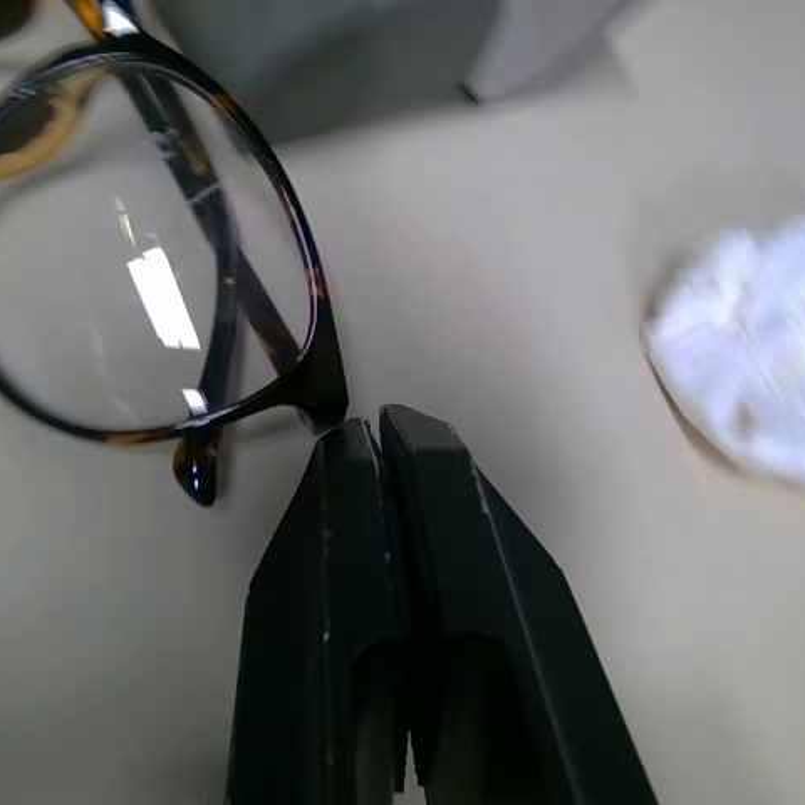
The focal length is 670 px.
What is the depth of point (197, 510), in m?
0.10
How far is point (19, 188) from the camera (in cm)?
11.3
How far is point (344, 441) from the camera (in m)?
0.08
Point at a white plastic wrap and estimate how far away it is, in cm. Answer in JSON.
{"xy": [750, 331], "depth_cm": 15.0}
